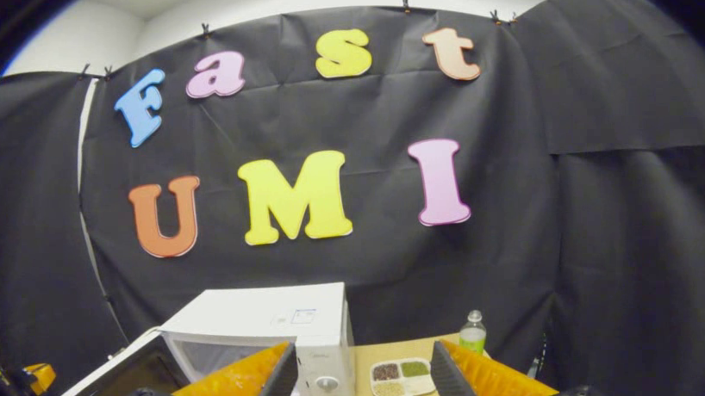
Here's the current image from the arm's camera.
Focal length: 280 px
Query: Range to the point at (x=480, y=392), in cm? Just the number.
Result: 7.3
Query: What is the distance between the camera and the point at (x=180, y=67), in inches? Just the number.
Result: 32.7
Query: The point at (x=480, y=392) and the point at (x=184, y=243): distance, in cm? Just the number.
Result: 100.2
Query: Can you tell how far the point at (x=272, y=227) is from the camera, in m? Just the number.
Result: 0.863
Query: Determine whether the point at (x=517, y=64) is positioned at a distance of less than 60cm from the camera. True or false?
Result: false
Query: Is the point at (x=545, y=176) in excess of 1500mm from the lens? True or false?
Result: false
